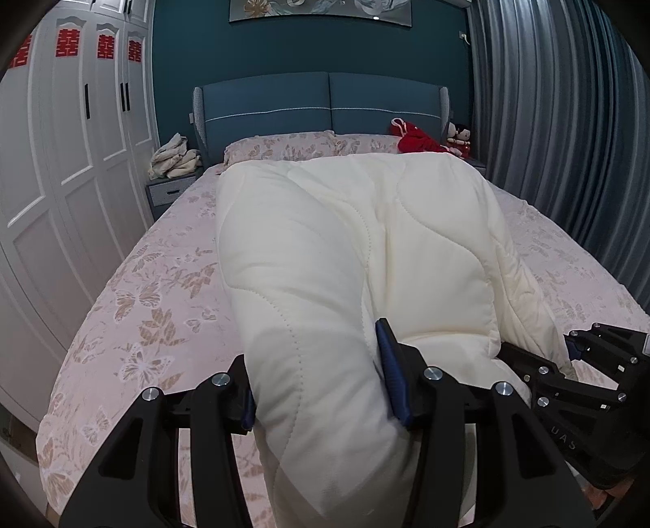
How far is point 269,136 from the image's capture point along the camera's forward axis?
1.336 m

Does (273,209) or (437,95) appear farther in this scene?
(437,95)

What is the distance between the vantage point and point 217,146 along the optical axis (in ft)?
4.778

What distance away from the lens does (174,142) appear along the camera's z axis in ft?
4.693

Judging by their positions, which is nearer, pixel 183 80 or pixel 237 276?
pixel 237 276

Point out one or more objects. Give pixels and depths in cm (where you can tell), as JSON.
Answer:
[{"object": "cream quilted garment", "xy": [325, 244]}, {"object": "blue headboard", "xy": [325, 106], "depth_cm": 147.5}, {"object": "nightstand", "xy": [171, 191], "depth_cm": 146.9}, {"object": "bed", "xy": [154, 293], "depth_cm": 47.6}]

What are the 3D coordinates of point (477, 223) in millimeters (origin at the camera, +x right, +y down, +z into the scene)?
(95, -25, 135)

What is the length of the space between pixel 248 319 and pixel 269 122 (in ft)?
5.522

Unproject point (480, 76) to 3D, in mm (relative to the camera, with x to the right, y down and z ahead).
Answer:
(1345, -1627, 1397)

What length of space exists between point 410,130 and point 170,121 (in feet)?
5.926

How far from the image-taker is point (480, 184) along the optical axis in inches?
5.93

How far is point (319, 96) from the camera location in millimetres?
1441

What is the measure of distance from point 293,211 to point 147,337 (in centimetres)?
44.7

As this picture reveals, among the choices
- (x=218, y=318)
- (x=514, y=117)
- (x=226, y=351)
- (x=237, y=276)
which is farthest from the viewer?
(x=514, y=117)

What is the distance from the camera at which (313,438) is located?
0.062 meters

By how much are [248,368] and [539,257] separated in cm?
86.9

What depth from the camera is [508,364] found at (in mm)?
125

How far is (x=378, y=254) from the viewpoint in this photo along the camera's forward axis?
5.23 inches
